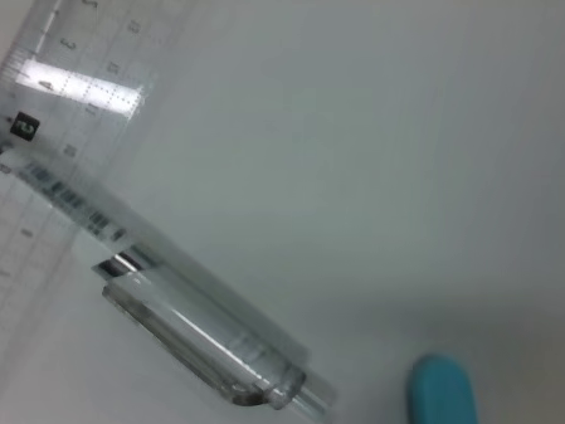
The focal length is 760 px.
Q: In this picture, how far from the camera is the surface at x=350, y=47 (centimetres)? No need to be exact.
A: 19 cm
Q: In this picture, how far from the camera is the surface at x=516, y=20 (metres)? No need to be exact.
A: 0.20 m
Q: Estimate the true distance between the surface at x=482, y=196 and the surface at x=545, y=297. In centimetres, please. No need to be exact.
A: 3 cm
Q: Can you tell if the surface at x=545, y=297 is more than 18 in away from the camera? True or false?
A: false
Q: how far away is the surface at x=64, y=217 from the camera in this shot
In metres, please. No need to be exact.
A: 0.17 m
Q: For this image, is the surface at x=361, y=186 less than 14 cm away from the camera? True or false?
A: false
